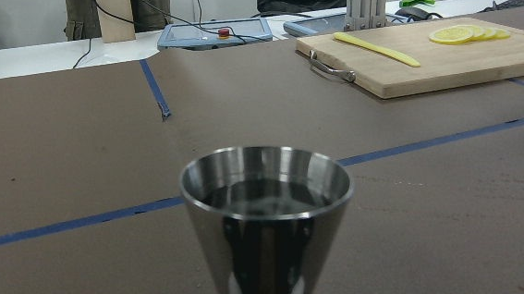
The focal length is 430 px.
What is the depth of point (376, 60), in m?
0.550
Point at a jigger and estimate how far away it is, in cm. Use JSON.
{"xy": [251, 227], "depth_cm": 15.8}
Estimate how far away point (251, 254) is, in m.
0.162
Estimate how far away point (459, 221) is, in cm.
28.1
